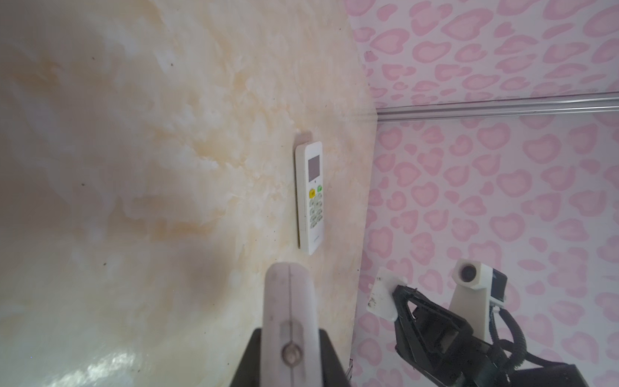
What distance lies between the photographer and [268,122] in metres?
0.236

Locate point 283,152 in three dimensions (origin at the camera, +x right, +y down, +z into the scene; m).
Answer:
(-0.030, -0.041, 0.268)

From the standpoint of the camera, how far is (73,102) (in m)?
0.098

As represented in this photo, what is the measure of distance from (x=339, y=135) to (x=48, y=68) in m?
0.387

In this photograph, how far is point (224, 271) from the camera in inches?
7.56

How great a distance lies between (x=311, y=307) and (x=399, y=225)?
2.538 feet

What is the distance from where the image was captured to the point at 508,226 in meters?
0.702

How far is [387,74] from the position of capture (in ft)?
2.135

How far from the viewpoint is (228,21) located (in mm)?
179

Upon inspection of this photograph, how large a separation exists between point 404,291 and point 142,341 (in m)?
0.253

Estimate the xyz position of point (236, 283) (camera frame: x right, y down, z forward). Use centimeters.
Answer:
(-6.4, 7.3, 20.8)

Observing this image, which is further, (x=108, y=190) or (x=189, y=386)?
(x=189, y=386)

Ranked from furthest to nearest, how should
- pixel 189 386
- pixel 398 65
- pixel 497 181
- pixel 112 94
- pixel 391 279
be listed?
pixel 497 181 → pixel 398 65 → pixel 391 279 → pixel 189 386 → pixel 112 94

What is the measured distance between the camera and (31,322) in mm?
89

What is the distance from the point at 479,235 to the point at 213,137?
2.545 ft

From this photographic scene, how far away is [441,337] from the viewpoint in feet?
0.908

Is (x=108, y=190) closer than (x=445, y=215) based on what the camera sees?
Yes

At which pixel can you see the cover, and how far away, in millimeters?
[383, 294], 300 millimeters
